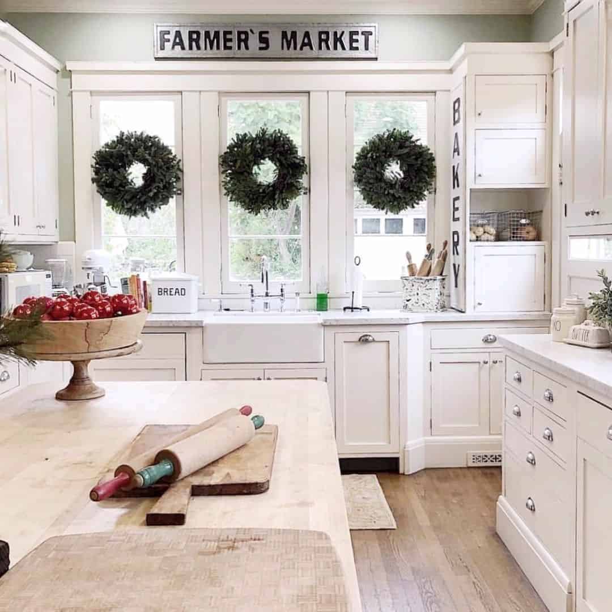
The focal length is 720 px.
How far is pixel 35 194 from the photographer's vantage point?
420 centimetres

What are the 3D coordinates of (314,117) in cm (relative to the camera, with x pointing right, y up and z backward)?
(5, 119, -457)

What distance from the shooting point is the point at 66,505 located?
123cm

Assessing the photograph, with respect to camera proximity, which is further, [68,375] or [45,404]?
[68,375]

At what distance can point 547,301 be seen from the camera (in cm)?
423

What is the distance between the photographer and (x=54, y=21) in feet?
14.9

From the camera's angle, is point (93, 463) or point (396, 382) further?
point (396, 382)

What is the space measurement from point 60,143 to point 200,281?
1.24 metres

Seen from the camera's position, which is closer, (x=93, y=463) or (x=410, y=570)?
(x=93, y=463)

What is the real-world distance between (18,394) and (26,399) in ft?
0.29

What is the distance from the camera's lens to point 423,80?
4.55 metres

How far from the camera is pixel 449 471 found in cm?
418

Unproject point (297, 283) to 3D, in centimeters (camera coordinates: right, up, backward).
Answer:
(-6, 14, -467)

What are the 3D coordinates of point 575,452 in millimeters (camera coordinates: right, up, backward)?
(864, -470, -2312)

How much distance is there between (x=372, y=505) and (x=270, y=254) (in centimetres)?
179

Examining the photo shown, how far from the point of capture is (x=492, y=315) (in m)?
4.16

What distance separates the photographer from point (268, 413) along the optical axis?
1.87 metres

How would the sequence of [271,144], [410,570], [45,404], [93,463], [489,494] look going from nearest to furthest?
[93,463] → [45,404] → [410,570] → [489,494] → [271,144]

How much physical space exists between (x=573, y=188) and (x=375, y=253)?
1.68 meters

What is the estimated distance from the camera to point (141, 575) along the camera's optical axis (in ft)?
2.81

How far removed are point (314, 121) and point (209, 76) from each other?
716mm

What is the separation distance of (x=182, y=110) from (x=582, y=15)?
2483 millimetres

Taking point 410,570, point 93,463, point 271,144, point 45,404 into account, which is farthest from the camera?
point 271,144
